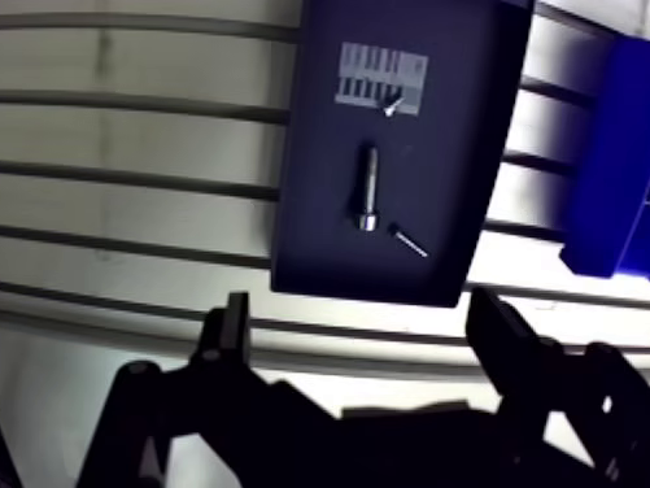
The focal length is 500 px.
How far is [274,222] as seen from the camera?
320 millimetres

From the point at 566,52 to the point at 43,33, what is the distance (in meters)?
0.328

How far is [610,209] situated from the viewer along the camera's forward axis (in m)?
0.278

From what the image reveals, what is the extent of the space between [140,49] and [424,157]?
18.2cm

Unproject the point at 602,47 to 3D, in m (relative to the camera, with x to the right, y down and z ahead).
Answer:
(0.189, -0.130, 0.278)

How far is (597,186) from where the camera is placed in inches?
11.57

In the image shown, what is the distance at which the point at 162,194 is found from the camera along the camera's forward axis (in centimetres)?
30.4

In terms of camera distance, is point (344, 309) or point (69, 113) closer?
point (69, 113)

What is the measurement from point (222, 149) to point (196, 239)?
6.4cm

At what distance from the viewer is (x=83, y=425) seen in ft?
1.255

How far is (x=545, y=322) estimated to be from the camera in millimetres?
377

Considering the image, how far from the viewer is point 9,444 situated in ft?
1.289

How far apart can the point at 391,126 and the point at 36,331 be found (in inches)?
11.74

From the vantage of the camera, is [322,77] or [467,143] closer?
[322,77]

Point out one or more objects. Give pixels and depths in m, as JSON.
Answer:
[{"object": "thin small screw", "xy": [406, 239], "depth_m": 0.319}, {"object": "largest bolt", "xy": [371, 187], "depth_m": 0.297}, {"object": "dark rectangular tray", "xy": [323, 195], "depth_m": 0.307}, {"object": "blue bin", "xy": [648, 170], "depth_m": 0.242}]

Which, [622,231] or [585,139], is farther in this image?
[585,139]

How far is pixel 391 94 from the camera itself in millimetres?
280

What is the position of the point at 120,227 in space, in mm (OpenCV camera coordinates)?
(-136, -11, 312)
